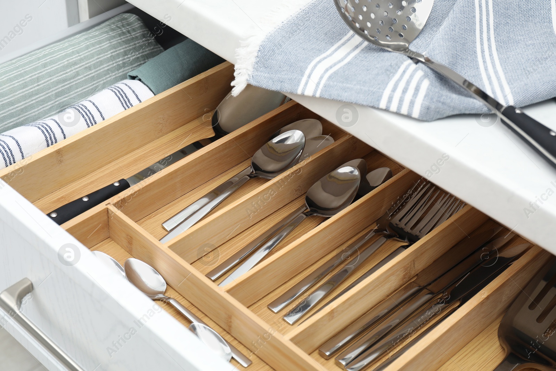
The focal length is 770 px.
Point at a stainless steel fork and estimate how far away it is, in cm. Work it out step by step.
Pixel: (390, 227)
Opposite edges: (283, 317), (447, 194)
Size in pixels = √((447 - 283)² + (317 - 194)²) = 205 px
Real size ≈ 18.9 cm
Depth = focal length × real size / size in pixels = 770 × 18.9 / 205 = 71.0 cm
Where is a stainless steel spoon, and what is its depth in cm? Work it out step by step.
Pixel: (299, 125)
Opposite edges: (164, 227), (321, 125)
Size in pixels = √((321 - 164)² + (227 - 125)²) = 187 px
Real size ≈ 17.7 cm
Depth = focal length × real size / size in pixels = 770 × 17.7 / 187 = 72.9 cm
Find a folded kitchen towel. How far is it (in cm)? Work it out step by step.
Pixel: (175, 65)
Opposite edges: (128, 78), (214, 53)
Size in pixels = √((214 - 128)² + (78 - 53)²) = 90 px
Real size ≈ 9.2 cm
Depth = focal length × real size / size in pixels = 770 × 9.2 / 90 = 78.7 cm
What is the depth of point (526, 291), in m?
0.656
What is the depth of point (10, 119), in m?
0.759
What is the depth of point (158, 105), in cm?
74.6
